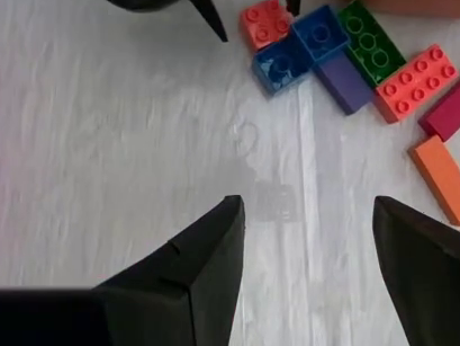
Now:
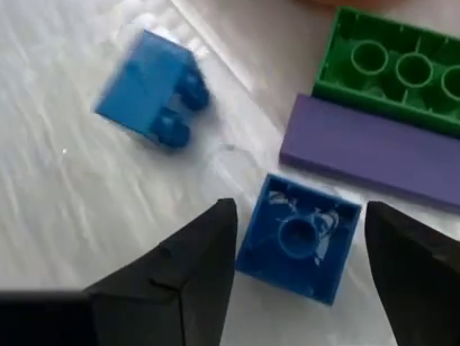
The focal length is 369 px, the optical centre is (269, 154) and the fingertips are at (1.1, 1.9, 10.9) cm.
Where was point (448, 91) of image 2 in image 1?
[373, 59]
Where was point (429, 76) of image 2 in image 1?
[371, 47]
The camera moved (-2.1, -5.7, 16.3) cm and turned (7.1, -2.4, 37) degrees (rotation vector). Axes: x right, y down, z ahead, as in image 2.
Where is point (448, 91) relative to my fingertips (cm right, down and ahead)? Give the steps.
Match in image 1: (373, 59)
Lens distortion: small
Without the rotation = (373, 59) rotated by (-7.1, 2.4, -37) degrees = (323, 56)
Disparity in x = 323 - 448 = -125 px
Pixels from centre = 323 - 269 = 54 px
Depth = (focal length · move right - pixels from centre · move ahead) / disparity = (369 · (-2.1) - 54 · 16.3) / (-125) = (-774.9 - 880.2) / (-125) = -1655.1 / (-125) = 13.2 cm
Right of the camera = (x - centre x) · depth / focal length = (448 - 269) · 13.2 / 369 = 6.4 cm
Down from the camera = (y - centre y) · depth / focal length = (91 - 154) · 13.2 / 369 = -2.3 cm
From the fingertips = (right, down, depth) - fingertips = (6.4, -2.3, 13.2) - (1.1, 1.9, 10.9) = (5.3, -4.2, 2.3) cm
Would the fingertips close on that exact spot? no
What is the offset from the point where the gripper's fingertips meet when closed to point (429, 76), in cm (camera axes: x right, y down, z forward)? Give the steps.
Match in image 1: (371, 47)
Lens distortion: small
Without the rotation = (371, 47) rotated by (-7.1, 2.4, -37) degrees = (314, 49)
Disparity in x = 314 - 429 = -115 px
Pixels from centre = 314 - 269 = 45 px
Depth = (focal length · move right - pixels from centre · move ahead) / disparity = (369 · (-2.1) - 45 · 16.3) / (-115) = (-774.9 - 733.5) / (-115) = -1508.4 / (-115) = 13.1 cm
Right of the camera = (x - centre x) · depth / focal length = (429 - 269) · 13.1 / 369 = 5.7 cm
Down from the camera = (y - centre y) · depth / focal length = (76 - 154) · 13.1 / 369 = -2.8 cm
From the fingertips = (right, down, depth) - fingertips = (5.7, -2.8, 13.1) - (1.1, 1.9, 10.9) = (4.6, -4.7, 2.2) cm
Would the fingertips close on that exact spot? no
